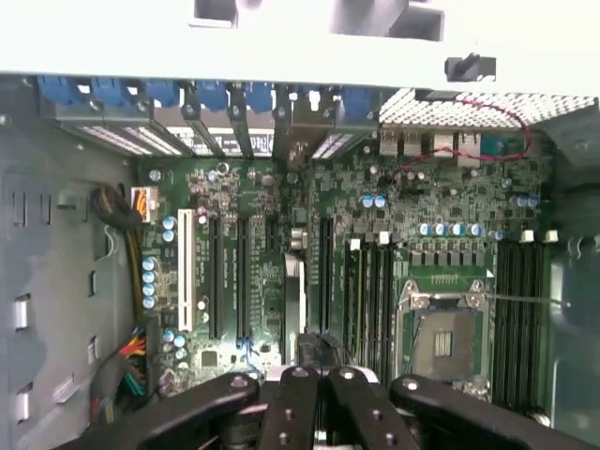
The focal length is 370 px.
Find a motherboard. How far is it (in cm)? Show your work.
Pixel: (361, 252)
Endpoints: (142, 261), (497, 266)
Size in pixels = √((497 − 142)² + (266 − 261)²) = 355 px
Physical size ≈ 27.3 cm
Distance from the camera = focal length × physical size / size in pixels = 370 × 27.3 / 355 = 28.5 cm
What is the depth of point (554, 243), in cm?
29.0
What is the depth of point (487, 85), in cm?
13.4
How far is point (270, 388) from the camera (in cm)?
10.4
